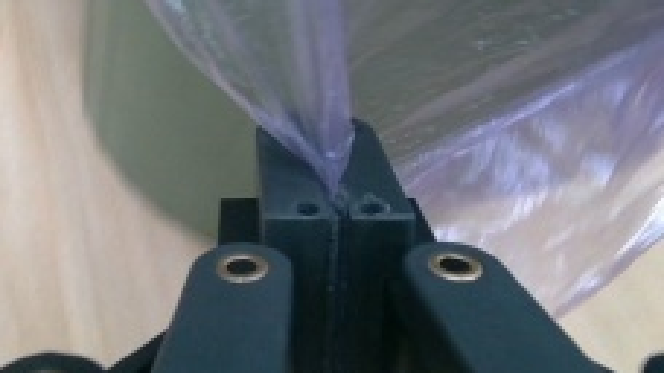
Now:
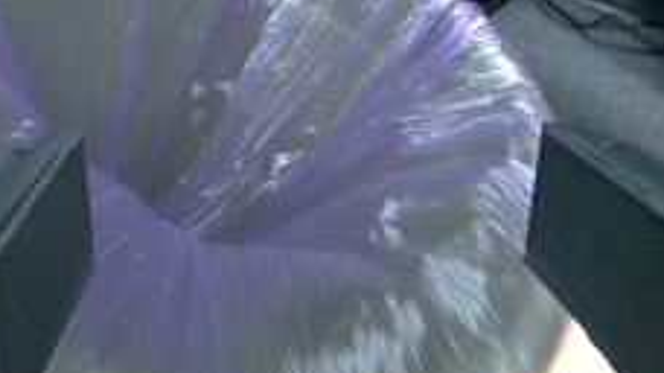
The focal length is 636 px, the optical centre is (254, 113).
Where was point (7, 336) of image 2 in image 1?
on the gripper
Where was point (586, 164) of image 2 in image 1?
on the gripper
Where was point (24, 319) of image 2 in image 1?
on the gripper
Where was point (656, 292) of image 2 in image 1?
on the gripper
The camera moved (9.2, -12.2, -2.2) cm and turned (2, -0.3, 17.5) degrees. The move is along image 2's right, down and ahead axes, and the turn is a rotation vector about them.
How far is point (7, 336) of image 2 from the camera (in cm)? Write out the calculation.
Same point in image 1: it moves with the camera, so can't triangulate
Depth ≈ 7.0 cm
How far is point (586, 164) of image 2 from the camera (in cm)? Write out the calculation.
Same point in image 1: it moves with the camera, so can't triangulate
Depth ≈ 8.5 cm
